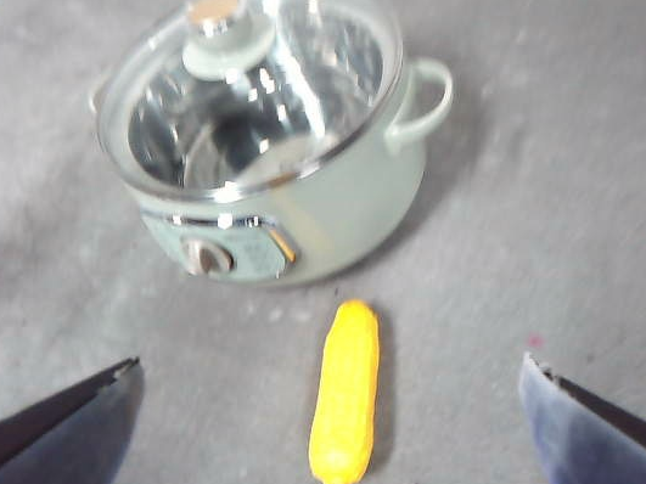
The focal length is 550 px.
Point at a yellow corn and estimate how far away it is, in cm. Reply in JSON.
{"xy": [341, 433], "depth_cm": 35.7}
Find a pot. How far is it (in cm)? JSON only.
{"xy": [259, 128], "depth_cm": 51.2}
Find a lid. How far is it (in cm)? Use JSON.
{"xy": [211, 71], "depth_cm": 38.6}
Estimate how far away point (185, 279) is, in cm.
49.6
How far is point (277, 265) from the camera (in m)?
0.399
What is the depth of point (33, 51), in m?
0.760
